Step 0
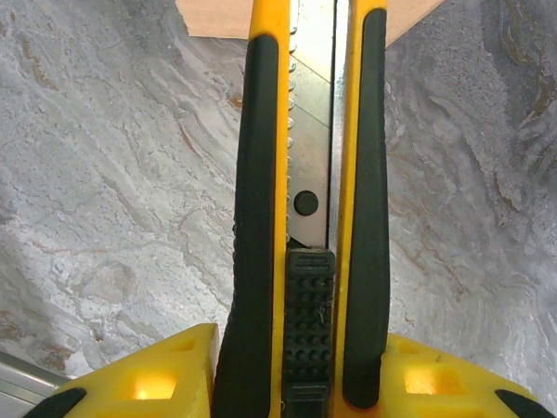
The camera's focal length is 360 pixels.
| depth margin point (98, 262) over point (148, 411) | 0.182m |
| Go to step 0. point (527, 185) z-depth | 0.287m |
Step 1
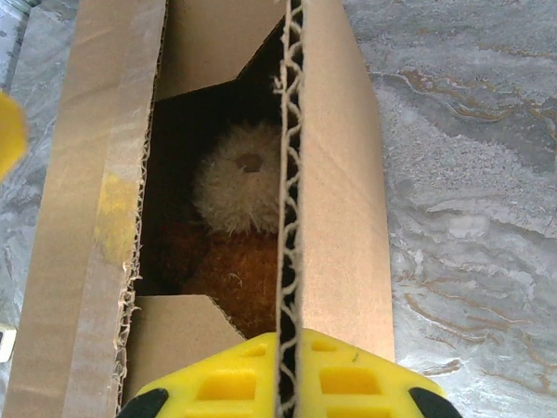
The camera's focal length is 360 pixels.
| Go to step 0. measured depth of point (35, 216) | 0.231m |
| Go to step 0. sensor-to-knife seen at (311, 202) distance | 0.083m |
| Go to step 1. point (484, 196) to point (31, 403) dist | 0.268m |
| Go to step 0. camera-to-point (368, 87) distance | 0.076m |
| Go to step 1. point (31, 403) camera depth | 0.147m |
